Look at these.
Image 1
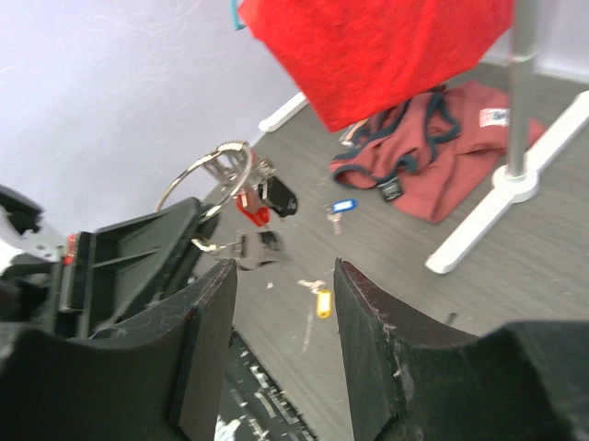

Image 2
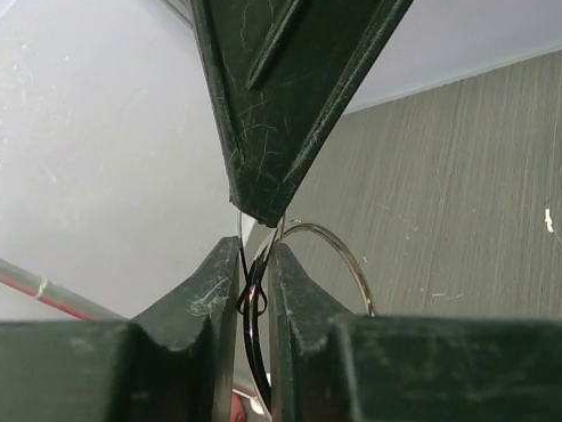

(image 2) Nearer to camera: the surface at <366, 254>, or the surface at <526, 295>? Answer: surface at <526, 295>
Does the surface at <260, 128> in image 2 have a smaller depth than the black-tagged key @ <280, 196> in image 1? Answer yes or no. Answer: Yes.
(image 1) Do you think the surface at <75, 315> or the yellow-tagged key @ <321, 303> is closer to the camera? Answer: surface at <75, 315>
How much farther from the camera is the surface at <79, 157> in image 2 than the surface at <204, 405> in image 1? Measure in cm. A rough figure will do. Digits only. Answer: 64
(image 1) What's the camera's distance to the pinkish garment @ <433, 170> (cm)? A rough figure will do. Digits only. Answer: 60
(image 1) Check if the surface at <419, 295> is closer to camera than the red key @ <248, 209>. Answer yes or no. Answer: No.
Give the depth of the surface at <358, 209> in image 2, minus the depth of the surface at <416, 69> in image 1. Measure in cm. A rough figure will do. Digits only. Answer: 23
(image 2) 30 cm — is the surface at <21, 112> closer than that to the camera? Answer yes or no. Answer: No.
